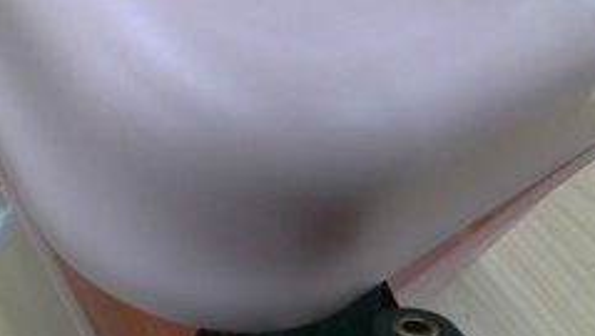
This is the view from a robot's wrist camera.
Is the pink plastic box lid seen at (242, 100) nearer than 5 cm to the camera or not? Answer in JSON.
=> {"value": false}
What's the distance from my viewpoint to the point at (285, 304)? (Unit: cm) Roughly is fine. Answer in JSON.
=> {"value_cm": 8}
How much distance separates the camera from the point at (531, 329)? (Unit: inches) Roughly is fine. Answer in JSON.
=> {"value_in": 10}
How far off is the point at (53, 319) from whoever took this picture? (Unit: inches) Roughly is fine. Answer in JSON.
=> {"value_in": 10}
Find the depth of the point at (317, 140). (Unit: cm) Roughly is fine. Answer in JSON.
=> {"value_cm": 7}
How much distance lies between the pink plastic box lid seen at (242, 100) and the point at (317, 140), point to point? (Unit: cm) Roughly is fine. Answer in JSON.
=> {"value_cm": 1}
